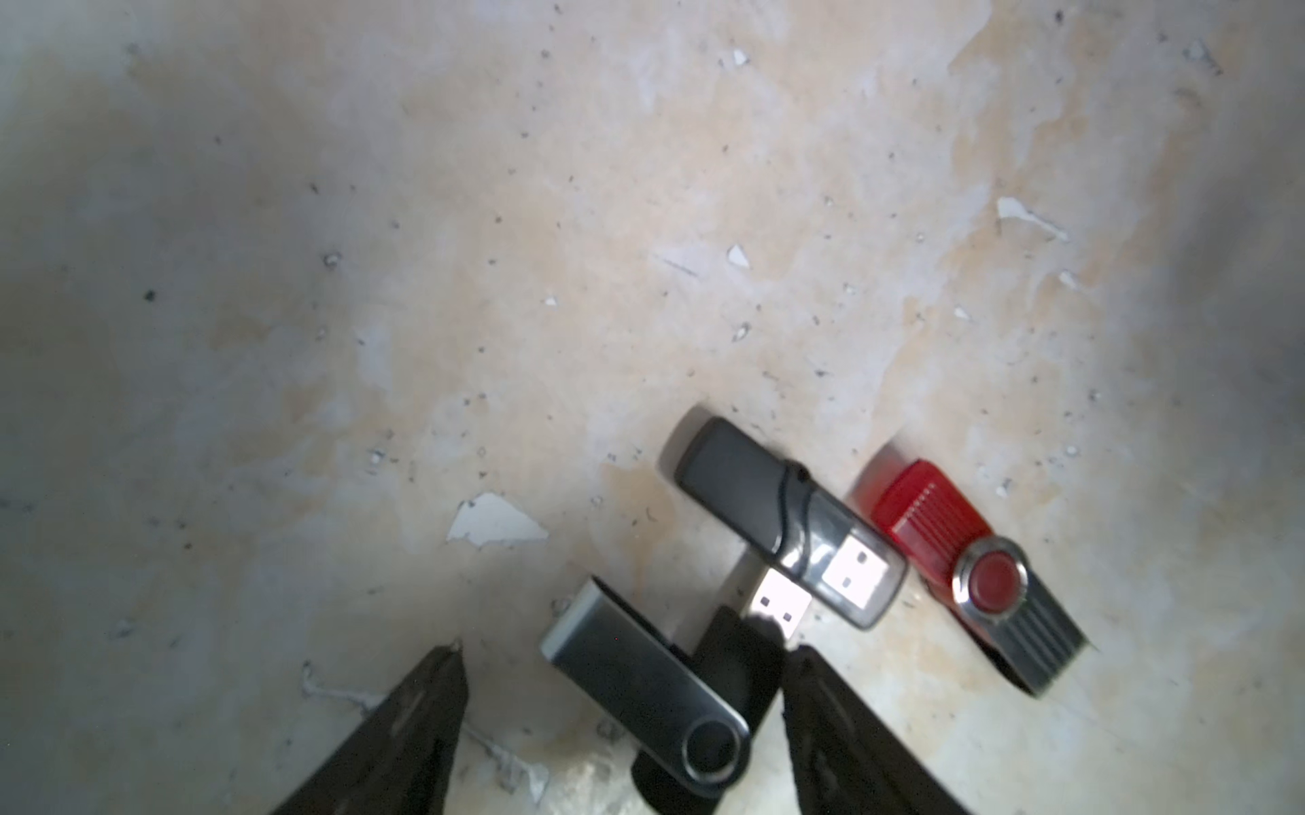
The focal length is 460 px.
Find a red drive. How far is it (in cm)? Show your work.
Location: (972, 564)
Endpoints: (939, 600), (1008, 539)
Size in the image = √((1008 - 939)² + (600 - 539)²) = 92 px
Actual size ≈ 1.9 cm
Depth = focal length × actual size / size in the image = 460 × 1.9 / 92 = 9.5 cm
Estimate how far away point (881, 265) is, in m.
0.108
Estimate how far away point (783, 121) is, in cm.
10.7
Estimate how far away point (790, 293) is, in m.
0.106
